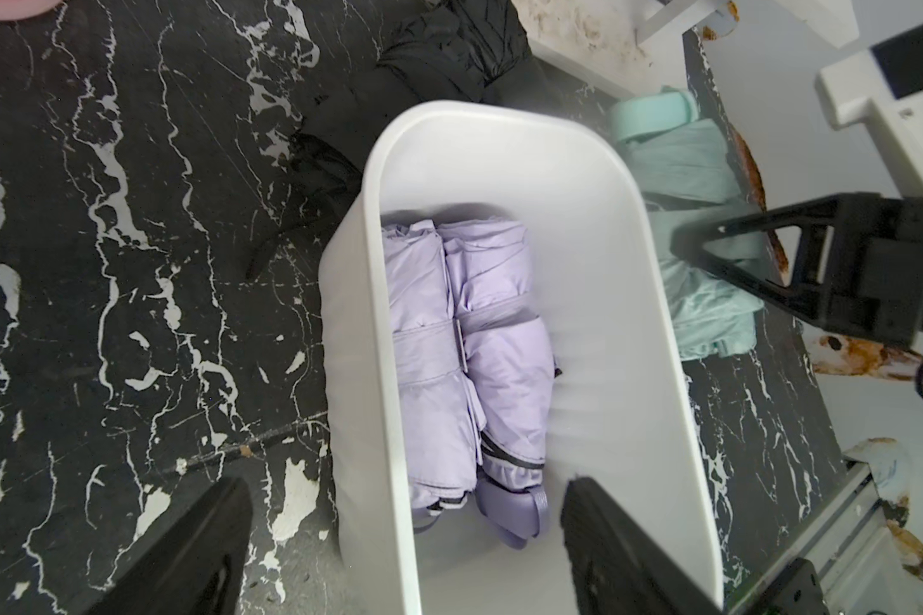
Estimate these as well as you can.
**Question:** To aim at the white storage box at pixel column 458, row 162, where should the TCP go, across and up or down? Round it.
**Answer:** 3 cm to the right, 3 cm up

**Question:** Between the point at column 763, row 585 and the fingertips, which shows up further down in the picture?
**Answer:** the point at column 763, row 585

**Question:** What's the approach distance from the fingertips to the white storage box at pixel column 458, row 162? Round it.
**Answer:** approximately 16 cm

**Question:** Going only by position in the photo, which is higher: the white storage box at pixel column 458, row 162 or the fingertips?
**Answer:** the white storage box at pixel column 458, row 162

